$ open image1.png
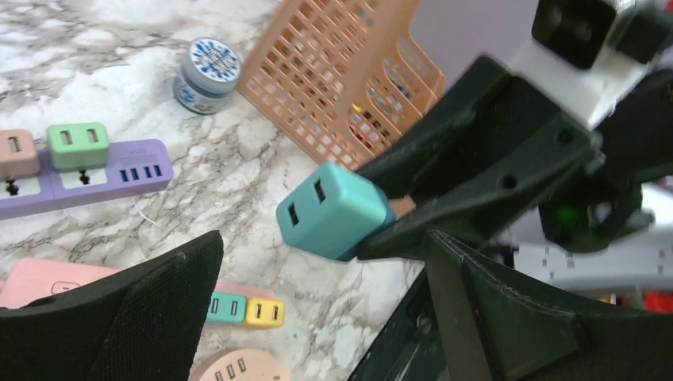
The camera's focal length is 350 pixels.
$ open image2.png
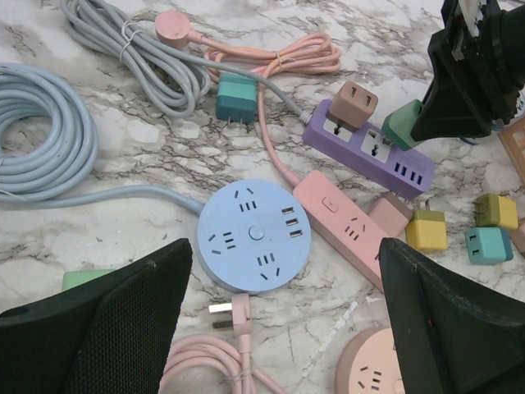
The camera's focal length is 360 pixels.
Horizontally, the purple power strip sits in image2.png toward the right.
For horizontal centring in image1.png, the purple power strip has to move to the right.
